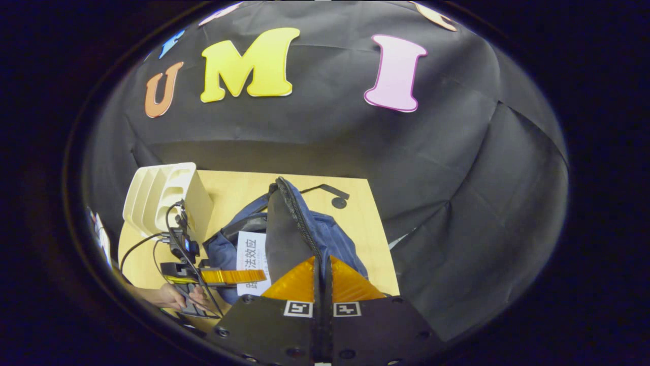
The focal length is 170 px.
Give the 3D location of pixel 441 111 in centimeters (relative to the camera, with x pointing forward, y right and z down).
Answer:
(36.8, 39.6, -32.5)

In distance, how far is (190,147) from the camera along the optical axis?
1.745ft

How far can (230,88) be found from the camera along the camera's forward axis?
378 millimetres

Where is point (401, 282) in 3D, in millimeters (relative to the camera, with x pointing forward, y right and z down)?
(905, 550, 649)

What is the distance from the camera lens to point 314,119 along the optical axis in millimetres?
470

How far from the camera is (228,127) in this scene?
0.488 m

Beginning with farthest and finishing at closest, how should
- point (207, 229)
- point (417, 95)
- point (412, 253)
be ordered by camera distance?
point (412, 253), point (207, 229), point (417, 95)

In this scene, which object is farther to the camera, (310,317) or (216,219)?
(216,219)

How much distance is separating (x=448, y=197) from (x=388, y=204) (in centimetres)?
30.1

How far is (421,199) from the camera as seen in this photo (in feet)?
2.196

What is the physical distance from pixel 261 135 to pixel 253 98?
0.508ft

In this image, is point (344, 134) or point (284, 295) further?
point (344, 134)

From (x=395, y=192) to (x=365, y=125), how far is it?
0.371 meters

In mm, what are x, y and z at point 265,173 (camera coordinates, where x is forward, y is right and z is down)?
(683, -234, -124)

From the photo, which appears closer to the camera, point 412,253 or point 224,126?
point 224,126

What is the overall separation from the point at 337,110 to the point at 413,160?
350 millimetres

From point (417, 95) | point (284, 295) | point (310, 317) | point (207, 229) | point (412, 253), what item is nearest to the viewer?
point (310, 317)

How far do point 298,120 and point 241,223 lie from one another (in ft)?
1.308

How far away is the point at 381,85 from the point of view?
34.3 cm

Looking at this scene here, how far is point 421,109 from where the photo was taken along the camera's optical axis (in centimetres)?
38.4

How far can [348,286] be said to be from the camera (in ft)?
0.296

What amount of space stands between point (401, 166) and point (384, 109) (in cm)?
27.5

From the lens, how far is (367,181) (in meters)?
0.710
